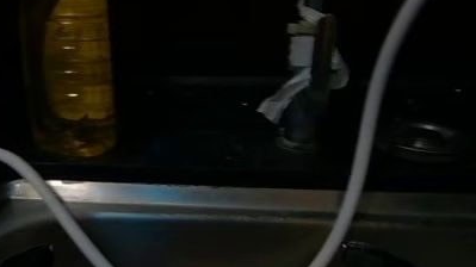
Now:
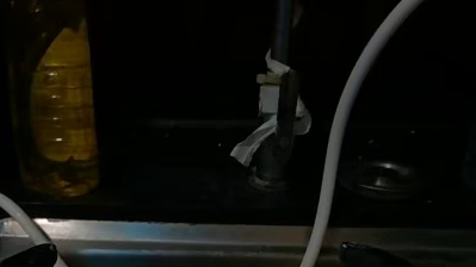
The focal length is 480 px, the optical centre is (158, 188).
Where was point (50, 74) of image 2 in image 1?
[64, 24]
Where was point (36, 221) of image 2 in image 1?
[49, 182]
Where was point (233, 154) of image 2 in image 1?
[260, 110]
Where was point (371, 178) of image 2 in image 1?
[410, 139]
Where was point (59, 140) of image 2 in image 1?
[73, 95]
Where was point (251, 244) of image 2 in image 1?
[278, 209]
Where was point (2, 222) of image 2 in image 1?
[14, 184]
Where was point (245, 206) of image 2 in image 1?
[272, 169]
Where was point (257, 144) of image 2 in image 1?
[287, 100]
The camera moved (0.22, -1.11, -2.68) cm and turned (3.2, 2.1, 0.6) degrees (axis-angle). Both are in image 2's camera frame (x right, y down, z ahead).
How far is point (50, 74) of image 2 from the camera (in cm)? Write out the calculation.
In image 1: (64, 24)
Lens distortion: small
Without the rotation = (64, 24) rotated by (-3.2, -2.1, -0.6) degrees = (46, 53)
Disparity in y = 53 - 74 = -21 px
Pixels from centre = 53 - 188 = -135 px
Depth = (focal length × move down - pixels from centre × move ahead) / disparity = (480 × (-1.11) - (-135) × (-2.68)) / (-21) = (-532.8 - 361.8) / (-21) = -894.6 / (-21) = 42.6 cm
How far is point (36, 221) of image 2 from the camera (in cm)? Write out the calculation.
In image 1: (49, 182)
Lens distortion: small
Without the rotation = (49, 182) rotated by (-3.2, -2.1, -0.6) degrees = (30, 210)
Disparity in y = 210 - 221 = -11 px
Pixels from centre = 210 - 188 = 22 px
Depth = (focal length × move down - pixels from centre × move ahead) / disparity = (480 × (-1.11) - 22 × (-2.68)) / (-11) = (-532.8 - (-58.96)) / (-11) = -473.84 / (-11) = 43.1 cm
